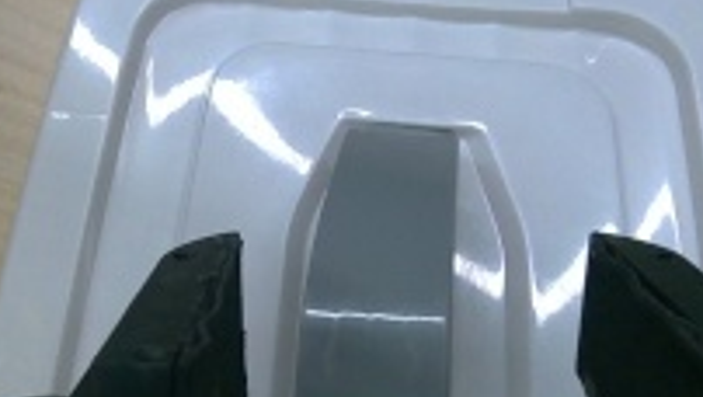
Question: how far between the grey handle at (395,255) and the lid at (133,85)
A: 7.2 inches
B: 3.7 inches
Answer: B: 3.7 inches

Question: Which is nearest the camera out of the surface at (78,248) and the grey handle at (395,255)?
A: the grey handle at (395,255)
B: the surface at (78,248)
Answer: A: the grey handle at (395,255)

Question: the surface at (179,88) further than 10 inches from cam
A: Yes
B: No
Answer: B: No

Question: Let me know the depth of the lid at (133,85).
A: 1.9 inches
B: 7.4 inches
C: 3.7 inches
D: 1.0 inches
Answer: B: 7.4 inches

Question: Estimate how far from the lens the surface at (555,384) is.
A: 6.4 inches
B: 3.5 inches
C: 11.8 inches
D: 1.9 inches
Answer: A: 6.4 inches

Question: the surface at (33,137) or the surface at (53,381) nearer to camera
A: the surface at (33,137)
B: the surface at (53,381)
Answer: B: the surface at (53,381)

